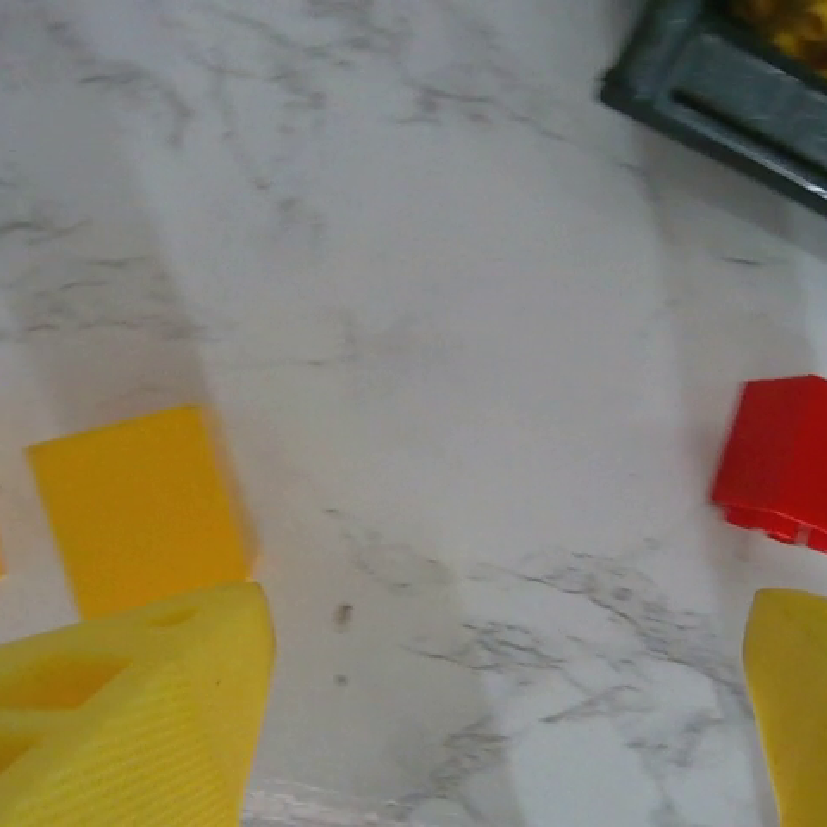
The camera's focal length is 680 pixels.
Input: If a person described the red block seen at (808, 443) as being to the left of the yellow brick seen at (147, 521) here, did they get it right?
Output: no
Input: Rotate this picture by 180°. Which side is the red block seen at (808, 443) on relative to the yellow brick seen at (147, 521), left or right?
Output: left
